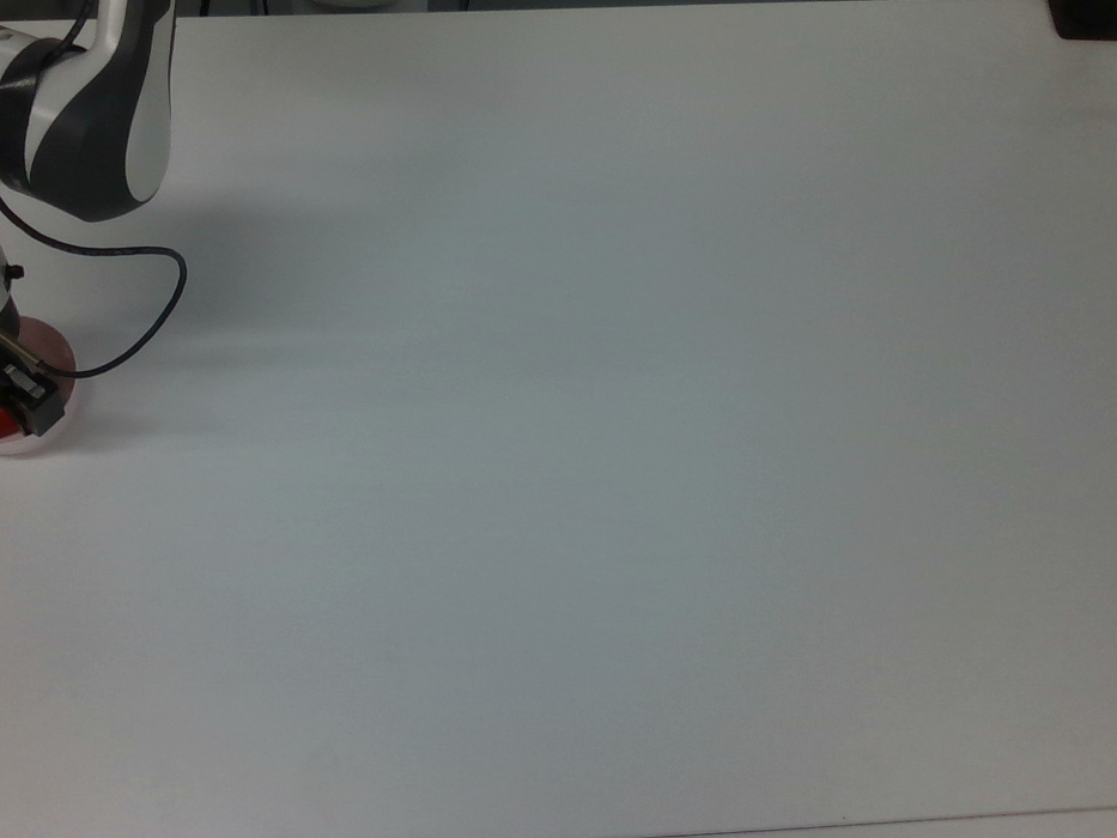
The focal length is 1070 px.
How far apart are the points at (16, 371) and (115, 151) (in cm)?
22.8
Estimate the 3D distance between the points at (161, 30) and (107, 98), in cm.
6.1
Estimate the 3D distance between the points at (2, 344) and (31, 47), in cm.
21.5
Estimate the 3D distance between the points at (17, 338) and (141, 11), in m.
0.27
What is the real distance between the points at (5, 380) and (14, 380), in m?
0.007
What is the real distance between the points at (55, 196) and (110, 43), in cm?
10.0
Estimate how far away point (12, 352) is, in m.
0.78
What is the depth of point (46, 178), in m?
0.66
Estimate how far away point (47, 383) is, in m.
0.79
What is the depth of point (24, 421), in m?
0.83
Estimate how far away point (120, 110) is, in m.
0.64
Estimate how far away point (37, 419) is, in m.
0.81
